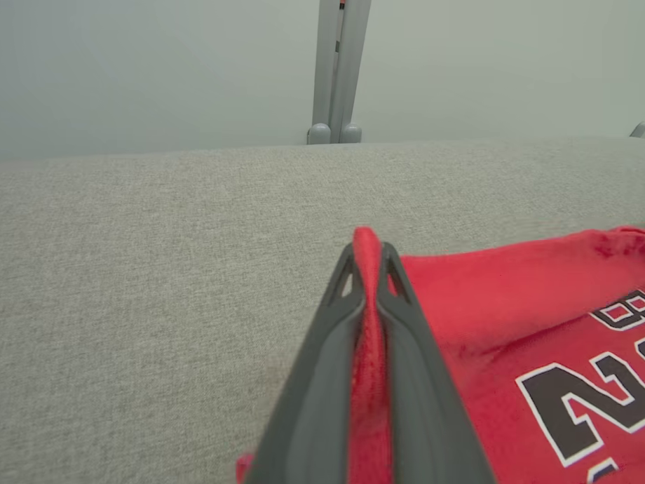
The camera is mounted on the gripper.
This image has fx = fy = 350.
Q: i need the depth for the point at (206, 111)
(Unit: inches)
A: The camera is 21.8 in from the point at (206, 111).
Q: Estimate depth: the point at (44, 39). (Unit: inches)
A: 17.0 in, roughly.
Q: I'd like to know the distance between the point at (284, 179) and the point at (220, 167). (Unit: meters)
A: Looks like 0.059 m.
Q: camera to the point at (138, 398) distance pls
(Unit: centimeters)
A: It's roughly 16.2 cm from the lens.
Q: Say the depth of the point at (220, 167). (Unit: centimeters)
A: Looks like 30.3 cm.
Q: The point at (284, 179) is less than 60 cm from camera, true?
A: yes
